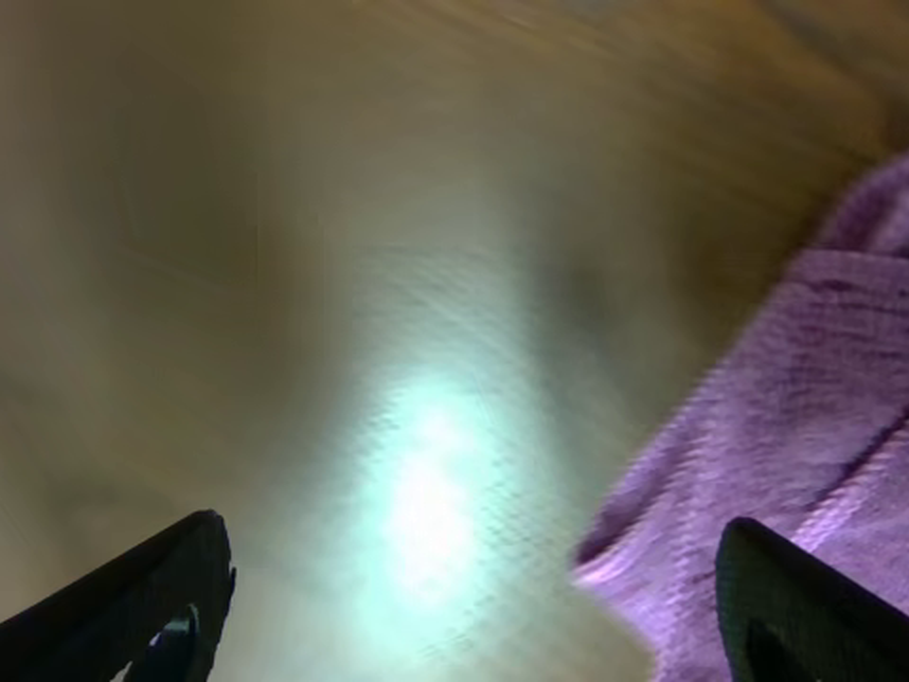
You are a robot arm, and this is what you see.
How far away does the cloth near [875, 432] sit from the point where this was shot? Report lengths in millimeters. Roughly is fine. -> 136 mm
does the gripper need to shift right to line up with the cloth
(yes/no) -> yes
